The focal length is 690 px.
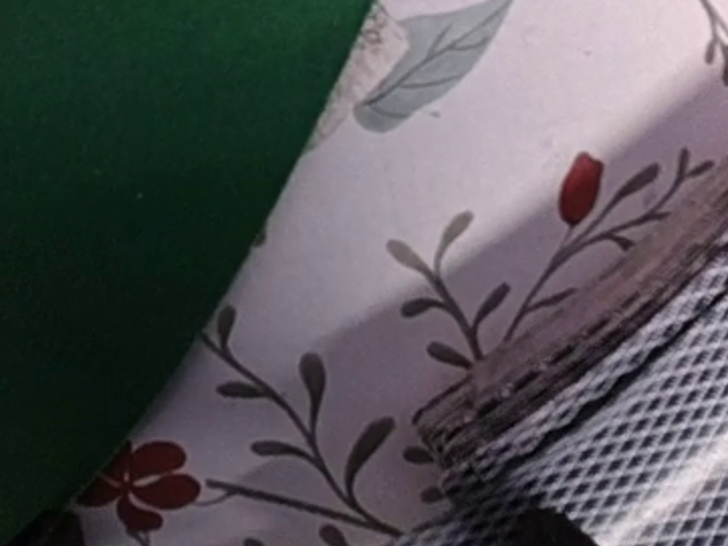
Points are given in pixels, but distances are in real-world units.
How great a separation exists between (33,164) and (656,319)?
0.278 feet

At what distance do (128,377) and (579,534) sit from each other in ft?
0.22

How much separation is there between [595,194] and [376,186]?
0.120 ft

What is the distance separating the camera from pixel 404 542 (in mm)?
101

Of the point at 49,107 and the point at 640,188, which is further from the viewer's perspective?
the point at 640,188

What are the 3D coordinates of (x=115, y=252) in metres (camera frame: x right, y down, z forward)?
(-0.032, -0.002, 0.085)

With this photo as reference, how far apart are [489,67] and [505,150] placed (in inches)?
0.48

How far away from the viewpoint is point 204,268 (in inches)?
3.50

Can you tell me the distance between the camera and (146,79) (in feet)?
0.26

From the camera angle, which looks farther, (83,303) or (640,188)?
(640,188)

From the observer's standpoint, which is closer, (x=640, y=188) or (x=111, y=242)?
(x=111, y=242)

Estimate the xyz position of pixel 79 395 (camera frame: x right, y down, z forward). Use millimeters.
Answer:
(-39, 18, 89)

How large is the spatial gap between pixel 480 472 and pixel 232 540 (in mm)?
43

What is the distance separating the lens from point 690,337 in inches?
3.58

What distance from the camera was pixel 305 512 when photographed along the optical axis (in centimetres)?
10.7

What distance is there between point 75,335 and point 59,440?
17 millimetres

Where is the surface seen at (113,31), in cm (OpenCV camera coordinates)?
(-3.1, -3.0, 7.7)

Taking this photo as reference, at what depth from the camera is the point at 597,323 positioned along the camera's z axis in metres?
0.09

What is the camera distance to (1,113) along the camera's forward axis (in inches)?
2.98

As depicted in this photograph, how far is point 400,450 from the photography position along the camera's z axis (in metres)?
0.11

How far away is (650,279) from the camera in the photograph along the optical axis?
9.3 centimetres
